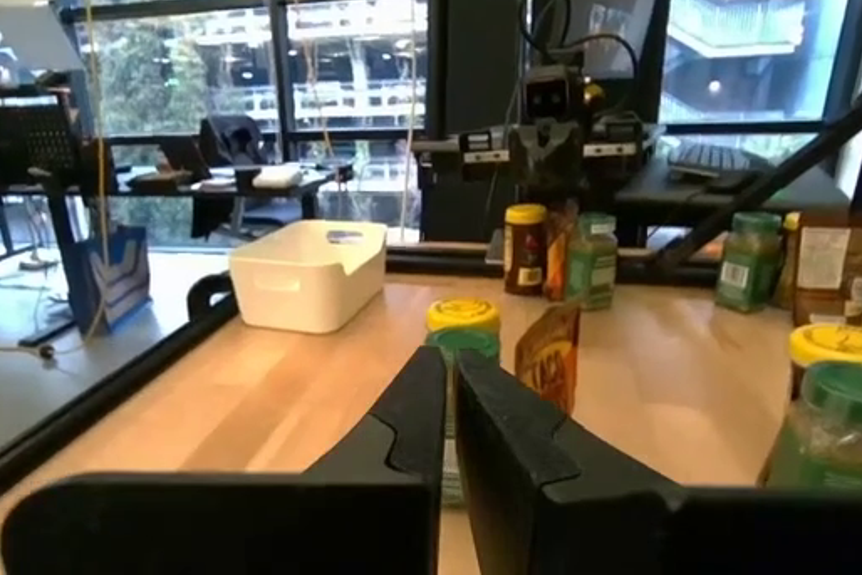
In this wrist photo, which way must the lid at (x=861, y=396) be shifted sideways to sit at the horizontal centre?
Left.
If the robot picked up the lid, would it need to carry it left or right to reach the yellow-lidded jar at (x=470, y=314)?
Left.
